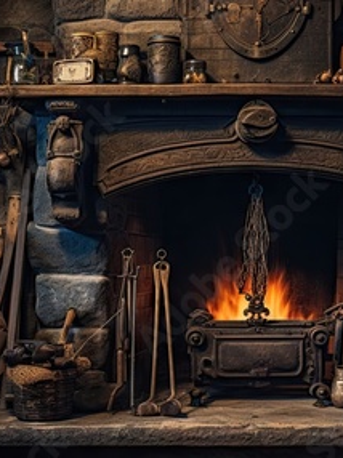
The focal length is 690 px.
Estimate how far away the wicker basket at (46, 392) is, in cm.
278.3
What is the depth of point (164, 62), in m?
3.014
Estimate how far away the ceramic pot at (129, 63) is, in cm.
304.3
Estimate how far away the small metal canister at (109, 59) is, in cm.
308.8
